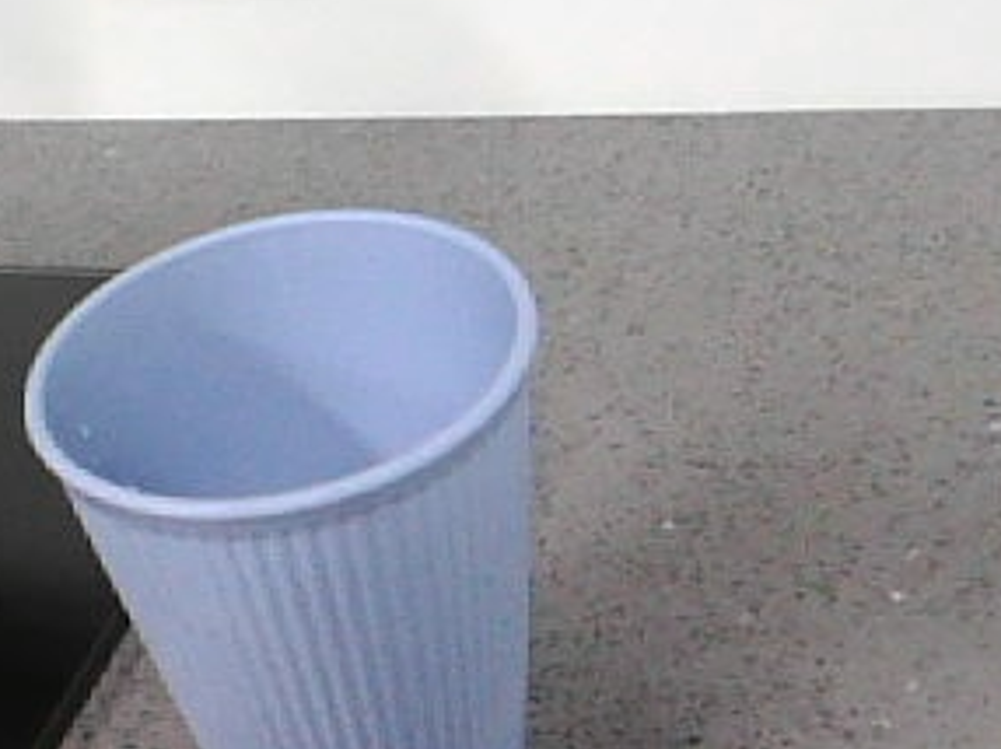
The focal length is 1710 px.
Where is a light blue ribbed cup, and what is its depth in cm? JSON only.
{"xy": [278, 414], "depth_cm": 31.5}
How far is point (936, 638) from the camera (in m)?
0.34
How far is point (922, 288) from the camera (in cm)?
43.2
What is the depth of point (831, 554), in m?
0.37
